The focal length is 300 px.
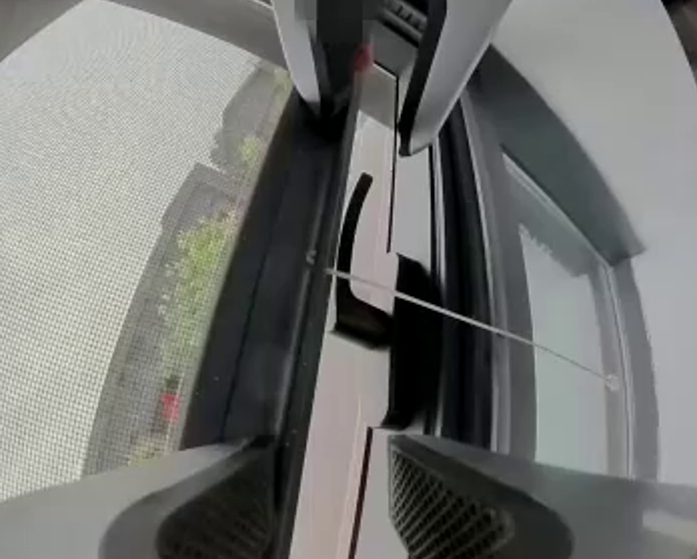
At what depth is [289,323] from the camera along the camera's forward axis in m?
0.11

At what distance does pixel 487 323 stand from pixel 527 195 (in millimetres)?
554

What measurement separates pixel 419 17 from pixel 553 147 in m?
0.35

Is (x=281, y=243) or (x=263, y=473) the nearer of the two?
(x=263, y=473)

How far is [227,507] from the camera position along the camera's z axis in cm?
5.7

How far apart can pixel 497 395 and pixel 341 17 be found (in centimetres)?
21.3

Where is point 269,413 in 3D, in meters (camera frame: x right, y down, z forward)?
(-0.026, 0.046, 0.095)

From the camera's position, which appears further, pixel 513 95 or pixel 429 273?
pixel 513 95

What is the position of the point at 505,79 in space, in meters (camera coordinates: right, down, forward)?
(0.244, -0.307, 0.395)

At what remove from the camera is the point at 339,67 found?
140 millimetres

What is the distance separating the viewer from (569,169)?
0.52 metres

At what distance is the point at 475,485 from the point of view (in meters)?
0.07

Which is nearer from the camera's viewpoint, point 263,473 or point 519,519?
point 519,519

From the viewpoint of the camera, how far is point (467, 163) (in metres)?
0.23

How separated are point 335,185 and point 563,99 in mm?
526

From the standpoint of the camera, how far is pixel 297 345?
10.5 centimetres

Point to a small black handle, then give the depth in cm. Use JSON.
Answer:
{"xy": [369, 315], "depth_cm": 18.0}

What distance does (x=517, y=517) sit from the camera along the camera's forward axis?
0.169 ft
